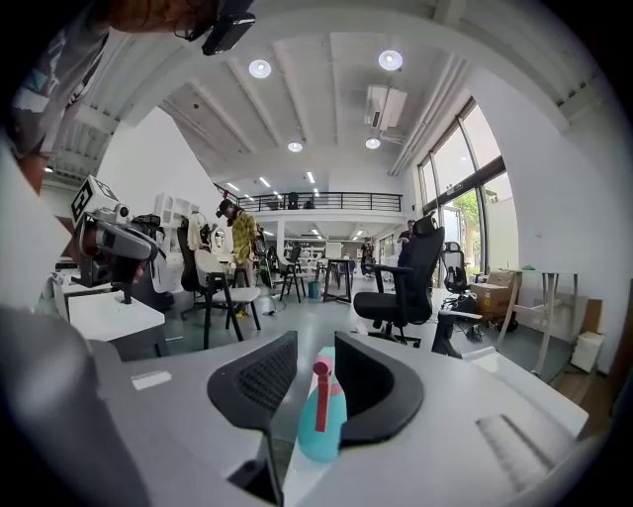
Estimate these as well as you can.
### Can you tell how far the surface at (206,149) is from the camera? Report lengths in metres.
About 5.349 metres.

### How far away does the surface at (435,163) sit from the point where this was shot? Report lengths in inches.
I'd estimate 138.9 inches.

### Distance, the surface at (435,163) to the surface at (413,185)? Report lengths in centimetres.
Roughly 114.9 centimetres.

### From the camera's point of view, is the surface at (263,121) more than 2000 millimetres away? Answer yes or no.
Yes.

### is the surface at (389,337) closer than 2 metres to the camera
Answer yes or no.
Yes.

